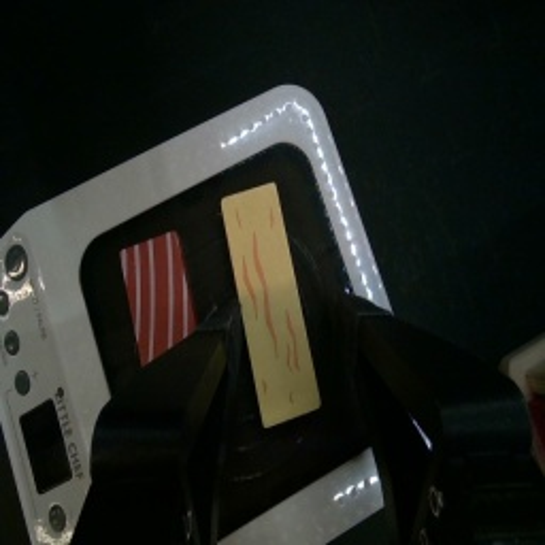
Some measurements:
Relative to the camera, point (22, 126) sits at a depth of 0.179 m.
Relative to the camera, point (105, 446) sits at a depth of 0.071 m.
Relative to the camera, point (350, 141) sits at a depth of 0.183 m.
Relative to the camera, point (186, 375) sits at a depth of 0.087 m.
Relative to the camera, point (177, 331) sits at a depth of 0.141 m.
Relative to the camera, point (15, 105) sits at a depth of 0.180 m.
